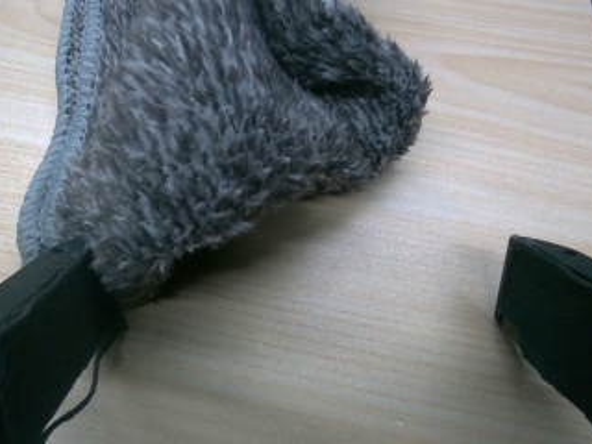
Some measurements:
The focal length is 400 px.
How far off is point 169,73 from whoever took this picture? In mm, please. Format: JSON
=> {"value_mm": 66}
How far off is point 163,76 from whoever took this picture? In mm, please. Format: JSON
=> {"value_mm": 66}
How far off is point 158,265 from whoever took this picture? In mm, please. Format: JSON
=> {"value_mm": 71}
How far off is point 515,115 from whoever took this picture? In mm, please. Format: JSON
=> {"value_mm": 136}
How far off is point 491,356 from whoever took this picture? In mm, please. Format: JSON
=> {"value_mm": 100}
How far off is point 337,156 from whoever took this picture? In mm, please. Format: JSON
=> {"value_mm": 82}
